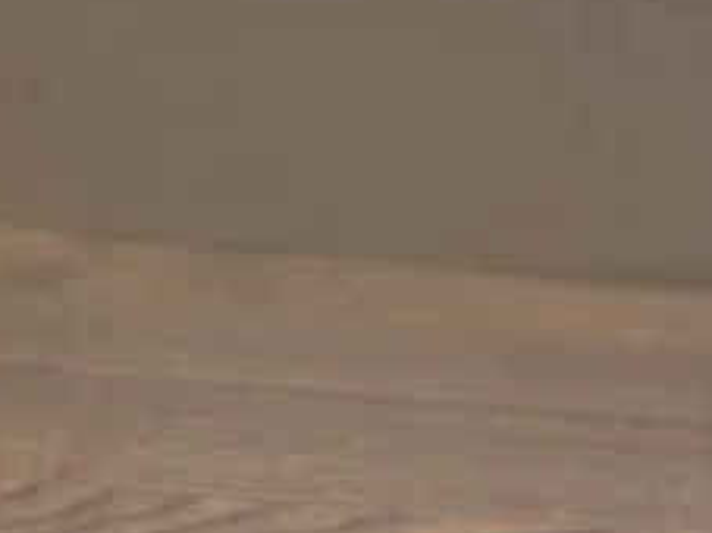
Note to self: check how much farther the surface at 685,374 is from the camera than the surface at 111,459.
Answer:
The surface at 685,374 is 16.5 cm farther back.
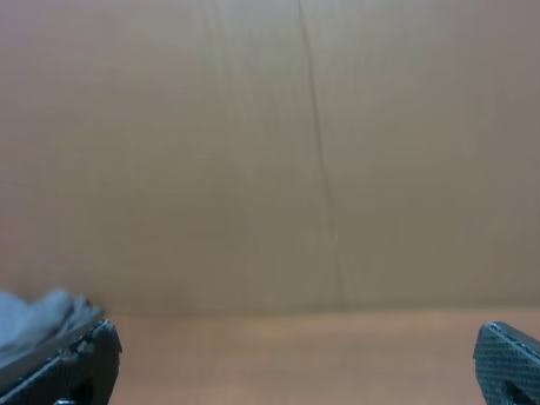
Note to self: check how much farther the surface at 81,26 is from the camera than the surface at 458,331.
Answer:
The surface at 81,26 is 13.4 cm farther back.
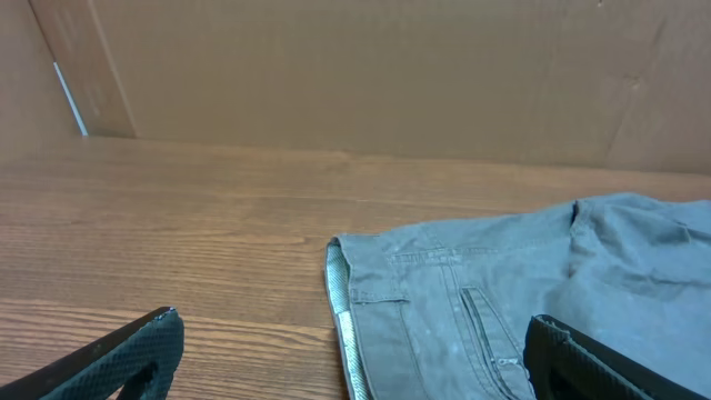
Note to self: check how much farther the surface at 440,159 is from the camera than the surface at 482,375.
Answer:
The surface at 440,159 is 35.8 cm farther back.
